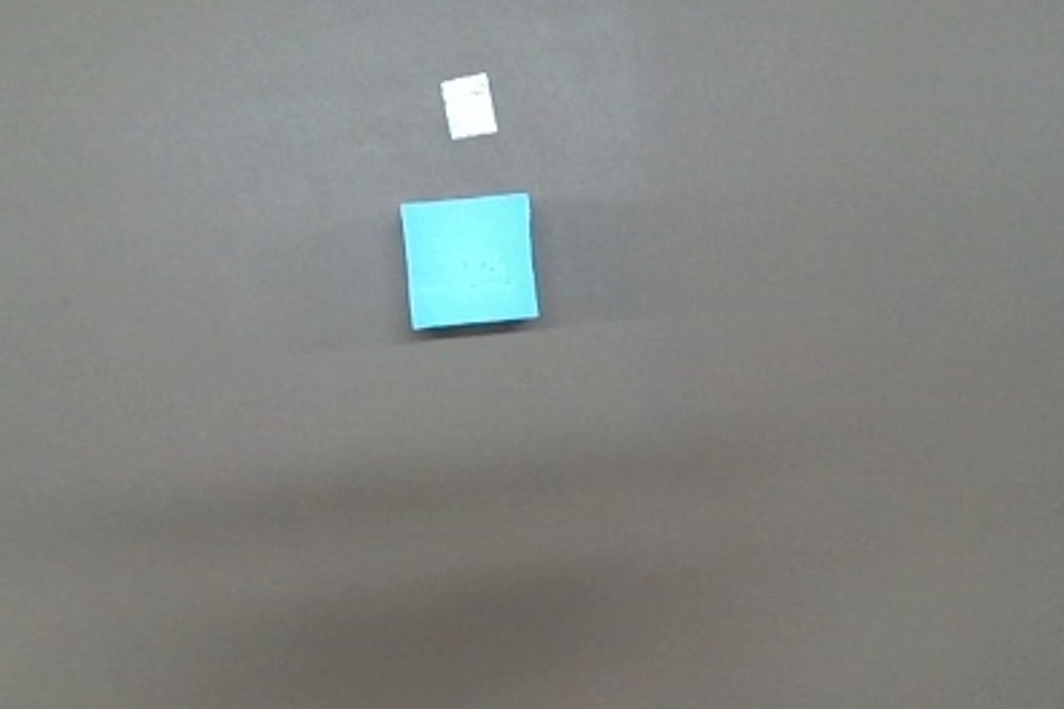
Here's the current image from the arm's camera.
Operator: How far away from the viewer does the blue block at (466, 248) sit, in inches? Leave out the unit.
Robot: 21.1
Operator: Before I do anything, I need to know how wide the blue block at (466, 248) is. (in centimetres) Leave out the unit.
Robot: 6.3
